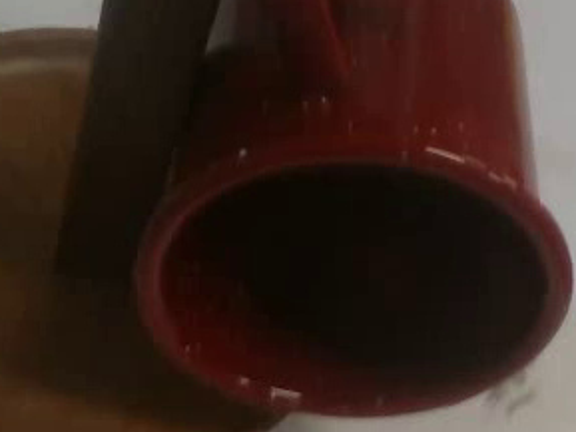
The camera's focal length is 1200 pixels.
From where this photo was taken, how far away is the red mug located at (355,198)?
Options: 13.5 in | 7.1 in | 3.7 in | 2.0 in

13.5 in

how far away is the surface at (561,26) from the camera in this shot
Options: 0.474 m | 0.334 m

0.474 m

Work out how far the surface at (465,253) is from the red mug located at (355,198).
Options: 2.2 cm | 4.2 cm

4.2 cm

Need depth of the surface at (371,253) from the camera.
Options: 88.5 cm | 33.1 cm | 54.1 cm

33.1 cm

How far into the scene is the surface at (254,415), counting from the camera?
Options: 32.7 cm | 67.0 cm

32.7 cm

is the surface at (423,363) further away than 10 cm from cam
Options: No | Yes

Yes

